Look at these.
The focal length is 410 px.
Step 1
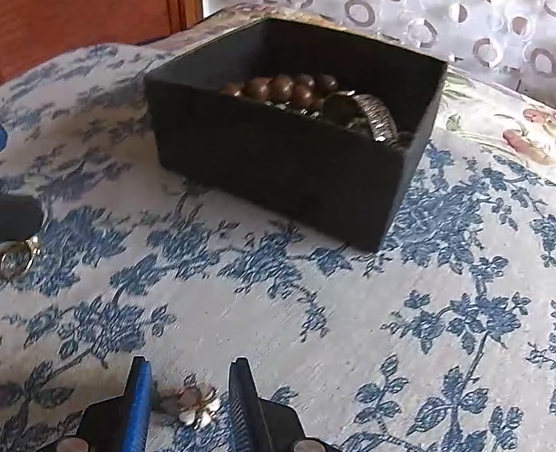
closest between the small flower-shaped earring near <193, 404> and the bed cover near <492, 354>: the small flower-shaped earring
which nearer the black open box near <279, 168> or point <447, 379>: point <447, 379>
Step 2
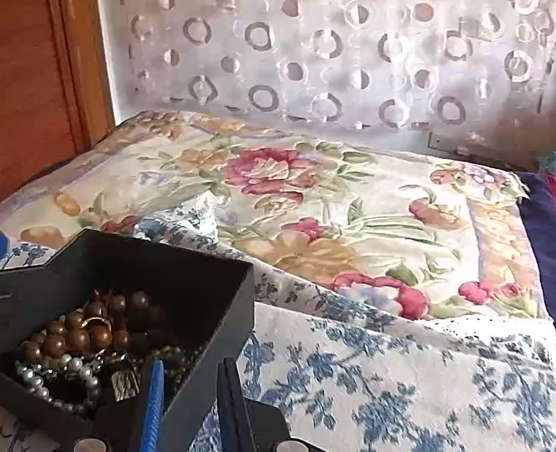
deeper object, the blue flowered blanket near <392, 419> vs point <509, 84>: point <509, 84>
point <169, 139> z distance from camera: 126.2 cm
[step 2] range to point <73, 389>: 19.8 cm
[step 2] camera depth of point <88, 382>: 19.4 cm
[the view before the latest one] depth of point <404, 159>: 14.6 cm
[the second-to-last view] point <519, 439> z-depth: 12.4 cm
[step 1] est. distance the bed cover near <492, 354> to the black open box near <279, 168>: 12.3 cm
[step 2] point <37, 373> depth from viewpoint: 19.3 cm
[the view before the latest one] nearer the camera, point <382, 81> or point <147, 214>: point <147, 214>
